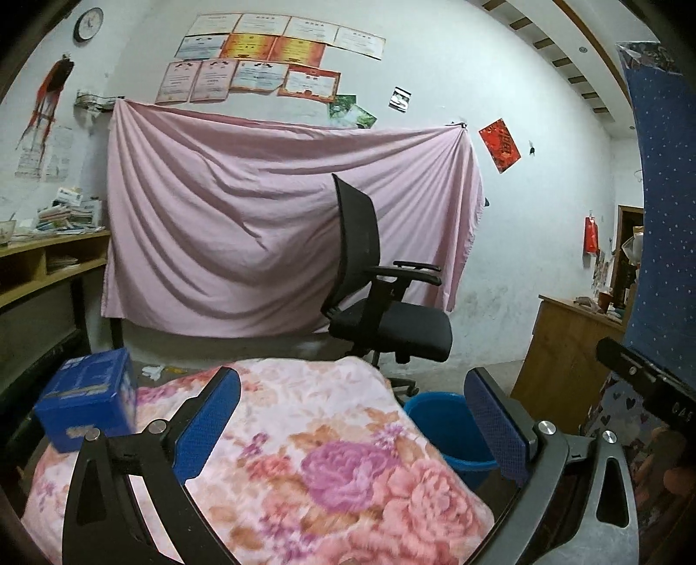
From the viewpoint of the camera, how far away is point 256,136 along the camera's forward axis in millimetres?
963

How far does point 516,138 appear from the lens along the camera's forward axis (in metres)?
1.44

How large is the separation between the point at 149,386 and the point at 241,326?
1.898 feet

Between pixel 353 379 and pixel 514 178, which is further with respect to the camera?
pixel 514 178

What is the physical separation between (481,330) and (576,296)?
1.57 metres

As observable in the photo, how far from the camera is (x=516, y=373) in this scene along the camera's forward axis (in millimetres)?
1756

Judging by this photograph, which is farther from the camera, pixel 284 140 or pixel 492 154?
pixel 492 154

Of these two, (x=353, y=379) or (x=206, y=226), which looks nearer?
(x=353, y=379)

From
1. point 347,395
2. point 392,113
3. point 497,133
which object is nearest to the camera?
point 347,395

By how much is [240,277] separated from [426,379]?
1214mm

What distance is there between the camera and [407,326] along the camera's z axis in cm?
89.6

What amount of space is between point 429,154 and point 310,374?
1.30 metres

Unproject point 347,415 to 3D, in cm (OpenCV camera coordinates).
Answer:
(-0.2, 19.9, 40.5)

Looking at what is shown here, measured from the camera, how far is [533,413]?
74.2 cm

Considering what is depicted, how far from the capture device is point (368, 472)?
28.6 cm

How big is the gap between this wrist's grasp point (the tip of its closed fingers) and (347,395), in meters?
0.36

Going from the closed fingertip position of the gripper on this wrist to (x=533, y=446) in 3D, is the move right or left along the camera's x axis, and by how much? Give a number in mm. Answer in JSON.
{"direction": "right", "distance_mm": 53}

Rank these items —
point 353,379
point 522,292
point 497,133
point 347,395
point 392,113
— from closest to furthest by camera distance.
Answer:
point 347,395 → point 353,379 → point 392,113 → point 497,133 → point 522,292

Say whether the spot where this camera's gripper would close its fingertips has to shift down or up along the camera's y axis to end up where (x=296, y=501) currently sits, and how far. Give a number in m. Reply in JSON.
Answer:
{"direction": "down", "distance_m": 0.194}

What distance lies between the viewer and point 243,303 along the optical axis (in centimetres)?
113.7

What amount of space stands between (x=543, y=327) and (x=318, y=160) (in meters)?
1.16

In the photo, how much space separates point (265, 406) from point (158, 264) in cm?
94.4

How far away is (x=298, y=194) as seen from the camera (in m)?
1.11

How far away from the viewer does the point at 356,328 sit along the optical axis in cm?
82.4

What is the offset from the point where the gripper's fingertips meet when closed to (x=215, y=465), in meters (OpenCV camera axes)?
(-0.164, 0.176, 0.117)

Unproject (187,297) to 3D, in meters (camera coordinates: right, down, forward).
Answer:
(-0.715, 0.015, 1.030)

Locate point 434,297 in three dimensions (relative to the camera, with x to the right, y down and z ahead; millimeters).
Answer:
(465, 23, 1412)
